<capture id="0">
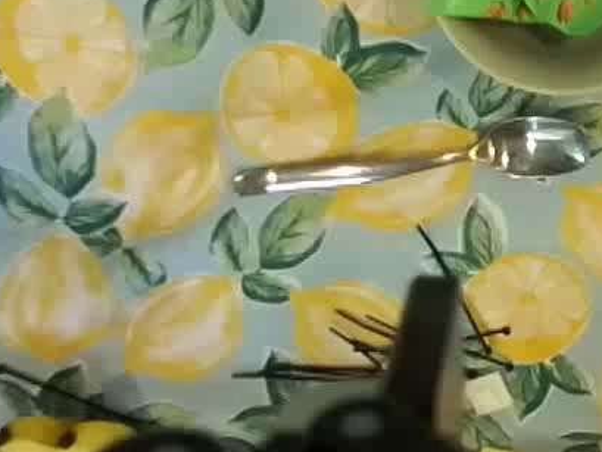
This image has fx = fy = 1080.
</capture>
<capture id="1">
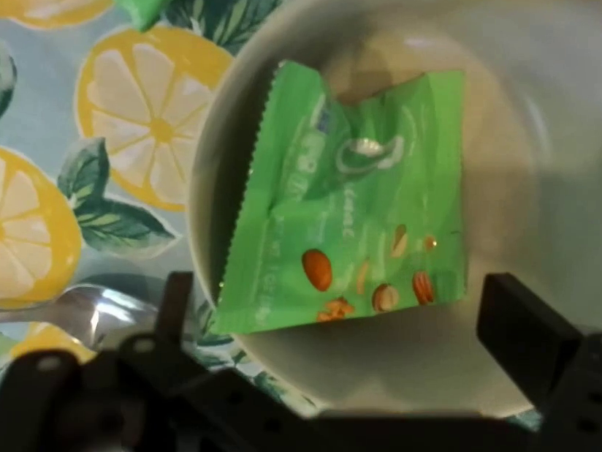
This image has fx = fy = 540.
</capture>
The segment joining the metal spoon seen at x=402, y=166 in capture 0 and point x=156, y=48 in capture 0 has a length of 14.9 cm.
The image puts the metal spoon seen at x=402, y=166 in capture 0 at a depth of 63.0 cm.
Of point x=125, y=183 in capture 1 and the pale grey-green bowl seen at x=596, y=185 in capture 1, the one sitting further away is point x=125, y=183 in capture 1.
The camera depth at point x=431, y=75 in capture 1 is 18.6 cm.
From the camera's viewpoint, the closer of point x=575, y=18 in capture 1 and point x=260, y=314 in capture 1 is point x=575, y=18 in capture 1.
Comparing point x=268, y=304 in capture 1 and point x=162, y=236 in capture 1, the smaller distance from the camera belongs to point x=268, y=304 in capture 1.
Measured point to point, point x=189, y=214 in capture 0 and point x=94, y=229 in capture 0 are 5.4 cm apart.
